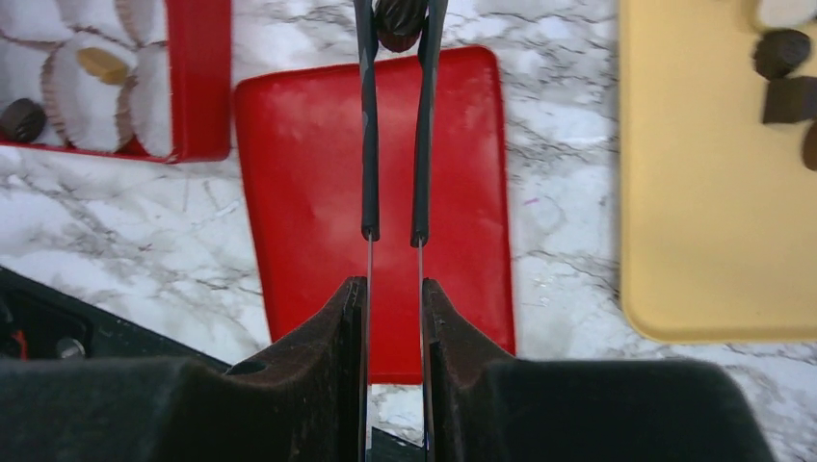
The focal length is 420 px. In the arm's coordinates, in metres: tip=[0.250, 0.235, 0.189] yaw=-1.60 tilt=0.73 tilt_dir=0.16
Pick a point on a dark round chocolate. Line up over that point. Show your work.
Dark round chocolate: pixel (24, 115)
Spot straight below the gripper: (442, 223)
Gap right in the image ≈ -0.334 m
Gap up in the image ≈ 0.086 m
Image right, in the arm's axes = (cos(yaw), sin(yaw)) = (cos(-1.60), sin(-1.60)) = (-0.029, -1.000)
Image up, in the arm's axes = (-sin(yaw), cos(yaw)) = (1.000, -0.029)
Move = gap right × image right + gap up × image up = -0.334 × (-0.029, -1.000) + 0.086 × (1.000, -0.029) = (0.096, 0.332) m
Target = tip + move = (0.250, 0.235) + (0.096, 0.332) = (0.346, 0.567) m
Distance to move = √(0.096² + 0.332²) = 0.346 m
Already lined up (within 0.02 m)? 0.346 ≥ 0.02, so no
